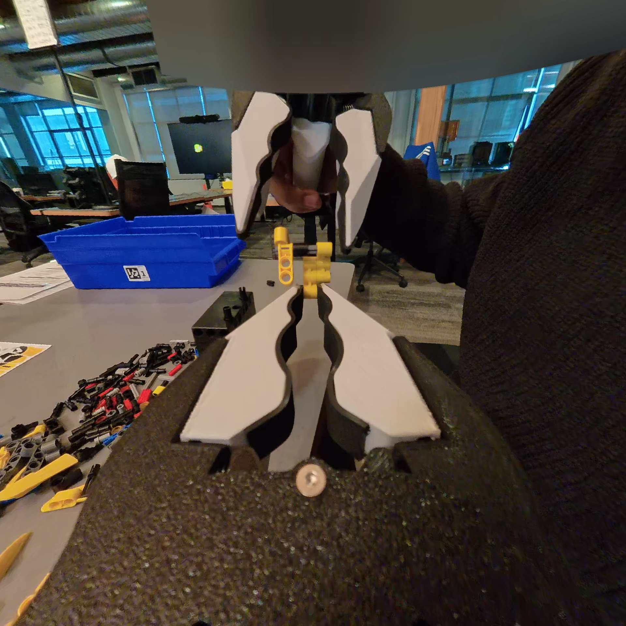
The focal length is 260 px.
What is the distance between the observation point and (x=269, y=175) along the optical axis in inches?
6.26

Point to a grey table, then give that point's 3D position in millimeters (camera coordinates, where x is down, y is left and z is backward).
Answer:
(101,321), at (13, 310, -386)

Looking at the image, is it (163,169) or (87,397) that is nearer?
(87,397)

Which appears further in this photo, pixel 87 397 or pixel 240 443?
pixel 87 397

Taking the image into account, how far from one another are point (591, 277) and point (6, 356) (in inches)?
22.23

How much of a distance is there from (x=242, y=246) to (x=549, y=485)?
60.5 cm

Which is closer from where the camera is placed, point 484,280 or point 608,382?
point 608,382

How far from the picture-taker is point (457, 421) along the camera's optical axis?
0.067 meters

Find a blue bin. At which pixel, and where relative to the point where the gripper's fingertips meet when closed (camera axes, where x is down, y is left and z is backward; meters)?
(142, 250), offset (-0.091, 0.291, -0.295)

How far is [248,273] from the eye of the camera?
555 mm

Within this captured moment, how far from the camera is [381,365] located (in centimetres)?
8.4

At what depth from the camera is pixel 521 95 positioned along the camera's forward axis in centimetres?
436.9

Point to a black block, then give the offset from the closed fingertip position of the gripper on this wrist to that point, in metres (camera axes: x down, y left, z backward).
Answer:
[223,318], offset (0.018, 0.058, -0.017)

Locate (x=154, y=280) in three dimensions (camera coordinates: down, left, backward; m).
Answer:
(-0.060, 0.291, -0.482)

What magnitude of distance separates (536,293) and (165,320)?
427 millimetres

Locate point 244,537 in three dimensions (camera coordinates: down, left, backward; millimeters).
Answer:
(38, 12, -44)

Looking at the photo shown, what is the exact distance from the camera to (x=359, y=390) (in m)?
0.075

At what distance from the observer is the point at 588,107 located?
167 mm

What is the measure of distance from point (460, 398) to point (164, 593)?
7.4 cm

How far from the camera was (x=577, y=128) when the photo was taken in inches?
6.83

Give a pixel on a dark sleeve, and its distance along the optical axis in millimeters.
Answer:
(542, 305), 181 millimeters
